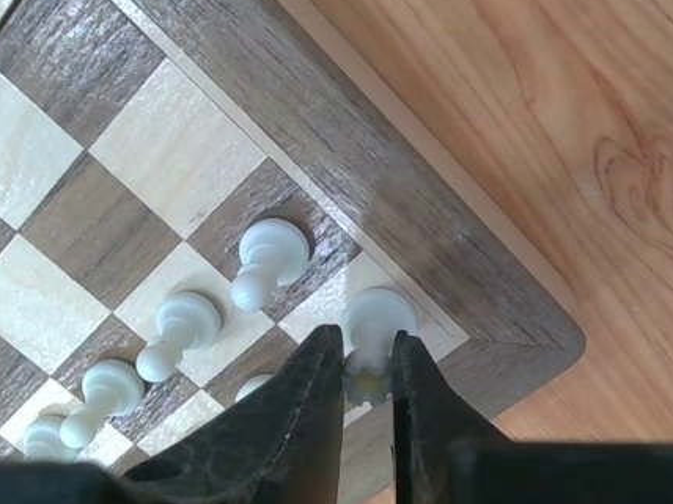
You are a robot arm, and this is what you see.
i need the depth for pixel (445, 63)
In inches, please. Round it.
The camera is 6 inches from pixel (445, 63).
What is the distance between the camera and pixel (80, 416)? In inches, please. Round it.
Somewhere near 7 inches.
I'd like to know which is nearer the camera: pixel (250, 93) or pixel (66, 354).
Pixel (250, 93), it seems.
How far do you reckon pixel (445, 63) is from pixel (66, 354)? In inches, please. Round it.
Best guess: 5 inches.
